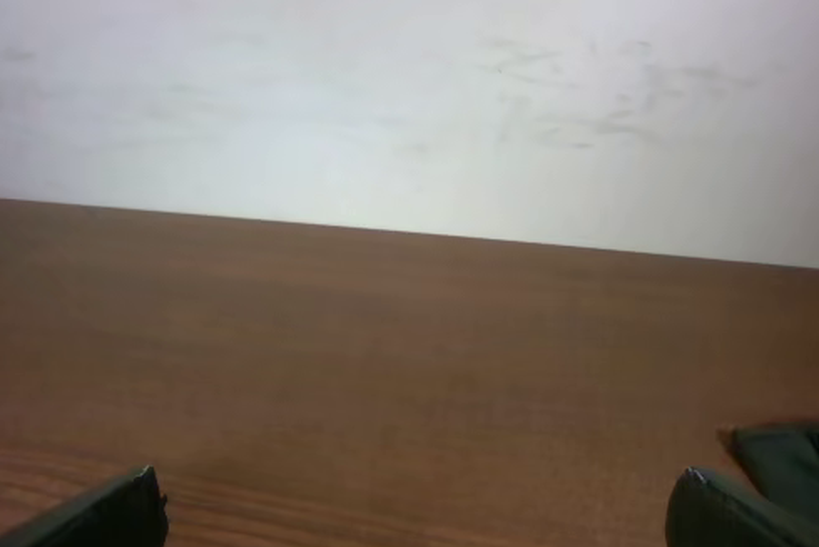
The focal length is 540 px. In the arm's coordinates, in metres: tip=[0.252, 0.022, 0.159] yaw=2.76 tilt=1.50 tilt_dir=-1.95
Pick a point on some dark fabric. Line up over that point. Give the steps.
Dark fabric: pixel (816, 470)
Going straight down, the gripper lands: below the image
Gap right in the image ≈ 0.234 m
Gap up in the image ≈ 0.158 m
Image right, in the arm's axes = (cos(yaw), sin(yaw)) = (cos(2.76), sin(2.76)) = (-0.928, 0.372)
Image up, in the arm's axes = (-sin(yaw), cos(yaw)) = (-0.372, -0.928)
Move = gap right × image right + gap up × image up = 0.234 × (-0.928, 0.372) + 0.158 × (-0.372, -0.928) = (-0.276, -0.060) m
Target = tip + move = (0.252, 0.022) + (-0.276, -0.060) = (-0.024, -0.038) m
Distance to move = √((-0.276)² + (-0.060)²) = 0.282 m
Lined up before the move (within 0.02 m)? 0.282 ≥ 0.02, so no
